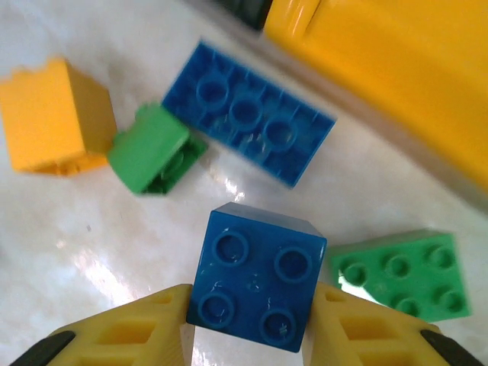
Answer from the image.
the yellow bin at (396, 69) height off gripper centerline, wrist view - Up by 6.5 centimeters.
jaw alignment to the long blue brick at (248, 115) - Right by 0.2 centimeters, up by 4.5 centimeters.
the flat green brick at (401, 274) lateral offset from jaws - Right by 5.9 centimeters.
fingertip approach offset of the long blue brick at (248, 115) - 5.3 centimeters.
the blue square brick at (255, 285) fingertip range - 1.8 centimeters.
jaw tips to the yellow bin at (396, 69) forward along the gripper's axis - 3.5 centimeters.
fingertips to the flat green brick at (401, 274) along approach axis - 1.9 centimeters.
